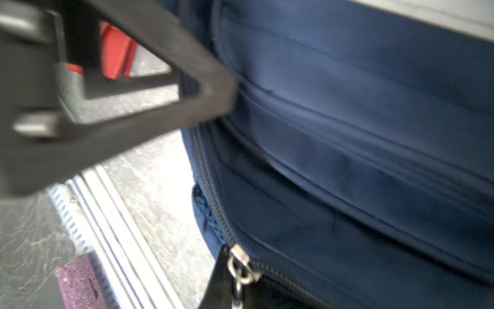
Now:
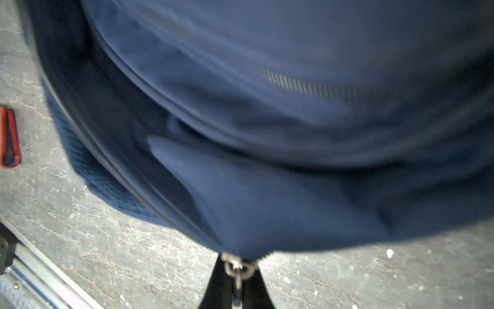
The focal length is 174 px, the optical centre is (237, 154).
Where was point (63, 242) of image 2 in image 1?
[138, 180]
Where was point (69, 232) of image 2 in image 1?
[148, 173]
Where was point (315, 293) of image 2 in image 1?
out of view
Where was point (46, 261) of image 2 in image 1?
[110, 189]
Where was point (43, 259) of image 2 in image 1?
[108, 186]
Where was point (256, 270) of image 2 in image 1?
on the gripper
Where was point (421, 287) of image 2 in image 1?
out of view
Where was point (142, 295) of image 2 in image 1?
[203, 261]
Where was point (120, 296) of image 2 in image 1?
[178, 252]
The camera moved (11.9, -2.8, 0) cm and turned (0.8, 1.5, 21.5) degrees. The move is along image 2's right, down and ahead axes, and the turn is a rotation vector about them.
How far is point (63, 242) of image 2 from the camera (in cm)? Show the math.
In image 1: (138, 180)
Lens distortion: small, but non-square pixels can throw off triangulation
Estimated depth ≈ 24.2 cm
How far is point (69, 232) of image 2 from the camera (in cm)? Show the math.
In image 1: (148, 173)
Lens distortion: small
With the camera's turn undone = (148, 173) rotated by (-0.8, -1.5, -21.5) degrees = (156, 208)
Disparity in x = 156 − 69 = 87 px
Pixels from centre = 156 − 237 = -81 px
Depth = (focal length × move right − pixels from centre × move ahead) ÷ disparity = (174 × 11.9 − (-81) × 0) ÷ 87 = (2070.6 − 0) ÷ 87 = 2070.6 ÷ 87 = 23.8 cm
